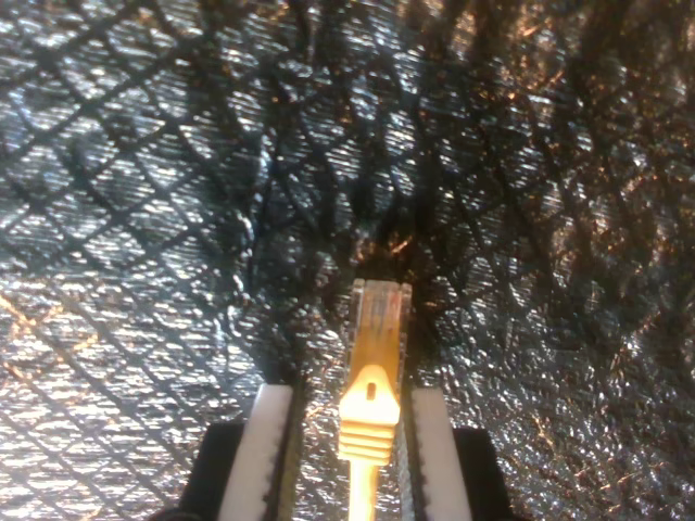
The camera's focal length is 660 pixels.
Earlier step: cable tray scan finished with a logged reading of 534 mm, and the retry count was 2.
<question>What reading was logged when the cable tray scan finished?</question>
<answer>The logged reading was 534 mm.</answer>
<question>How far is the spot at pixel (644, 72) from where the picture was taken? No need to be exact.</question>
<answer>about 0.12 m</answer>
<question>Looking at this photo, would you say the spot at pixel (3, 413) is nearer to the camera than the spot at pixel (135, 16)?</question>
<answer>nope</answer>
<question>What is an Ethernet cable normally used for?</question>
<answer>Connecting devices to a wired network</answer>
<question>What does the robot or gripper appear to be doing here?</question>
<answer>It seems to be lining up its fingers to grip or handle a cable connector.</answer>
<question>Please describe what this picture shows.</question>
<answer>A yellow cable with a clear plastic plug sits between two pale gripper fingers, over a shiny dark surface with a crisscross pattern.</answer>
